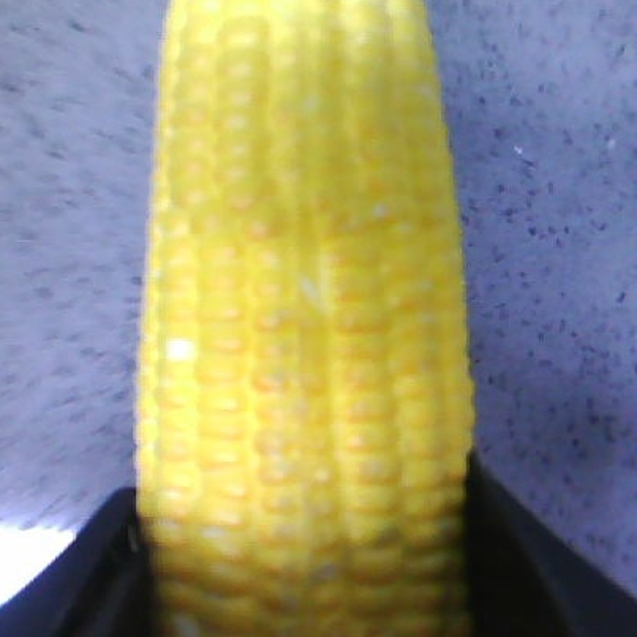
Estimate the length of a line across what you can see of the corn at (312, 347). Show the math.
Actual span ≈ 4.3 cm
Opposite edges: (140, 349), (465, 346)
Apparent span = √((465 − 140)² + (349 − 346)²) = 325 px
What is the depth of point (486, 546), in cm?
9.2
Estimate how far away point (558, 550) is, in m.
0.084
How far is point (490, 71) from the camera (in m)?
0.223
